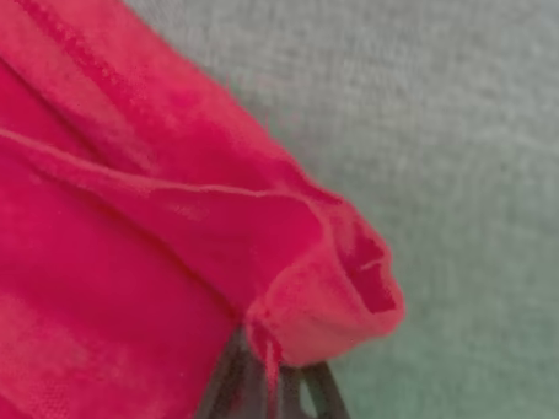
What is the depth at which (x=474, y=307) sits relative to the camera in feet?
0.37

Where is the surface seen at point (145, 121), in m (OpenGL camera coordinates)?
(-0.026, 0.017, -0.119)

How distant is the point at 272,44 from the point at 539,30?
0.05 meters

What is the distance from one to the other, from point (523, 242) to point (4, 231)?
0.10 meters

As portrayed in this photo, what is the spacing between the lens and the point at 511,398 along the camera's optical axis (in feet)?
0.36

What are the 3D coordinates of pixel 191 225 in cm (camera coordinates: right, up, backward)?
(-1.6, -0.3, -11.3)

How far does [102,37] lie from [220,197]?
0.138 ft

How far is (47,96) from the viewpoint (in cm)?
12.2

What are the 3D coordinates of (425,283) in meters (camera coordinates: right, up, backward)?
(0.027, -0.014, -0.113)

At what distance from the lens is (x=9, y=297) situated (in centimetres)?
12.0

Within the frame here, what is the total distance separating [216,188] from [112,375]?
42mm

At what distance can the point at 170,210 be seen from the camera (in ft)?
0.38

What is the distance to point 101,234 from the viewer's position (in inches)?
4.71

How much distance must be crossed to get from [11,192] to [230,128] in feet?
0.15

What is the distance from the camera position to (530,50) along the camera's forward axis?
11.9 cm

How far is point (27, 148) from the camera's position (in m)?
0.12

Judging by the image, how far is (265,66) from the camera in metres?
0.12
